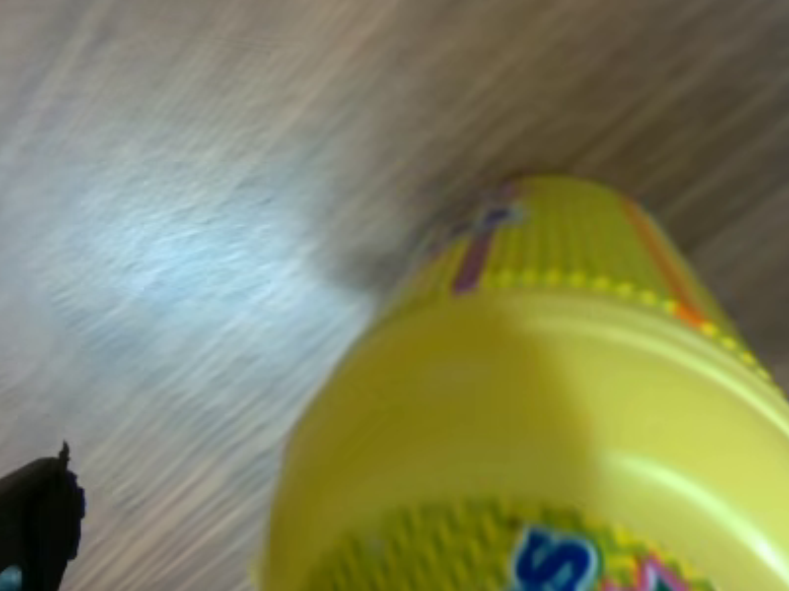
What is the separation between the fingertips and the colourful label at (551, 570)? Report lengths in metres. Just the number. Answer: 0.049
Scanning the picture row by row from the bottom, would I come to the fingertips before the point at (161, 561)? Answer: no
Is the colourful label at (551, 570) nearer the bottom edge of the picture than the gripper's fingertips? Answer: yes
